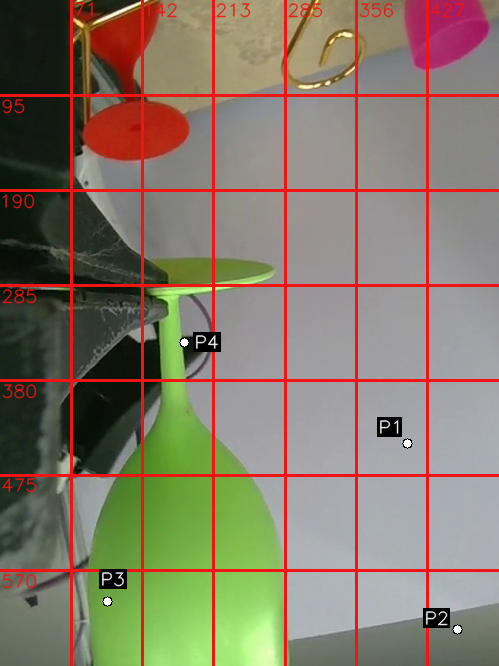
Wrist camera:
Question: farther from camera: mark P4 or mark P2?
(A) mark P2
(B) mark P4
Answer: (A) mark P2

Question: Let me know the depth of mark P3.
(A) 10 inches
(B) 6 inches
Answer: (B) 6 inches

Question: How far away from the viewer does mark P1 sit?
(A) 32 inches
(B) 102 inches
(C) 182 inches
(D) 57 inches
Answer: (A) 32 inches

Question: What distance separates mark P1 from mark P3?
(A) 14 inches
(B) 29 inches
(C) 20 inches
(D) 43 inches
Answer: (B) 29 inches

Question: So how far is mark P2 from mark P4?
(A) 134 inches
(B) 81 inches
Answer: (B) 81 inches

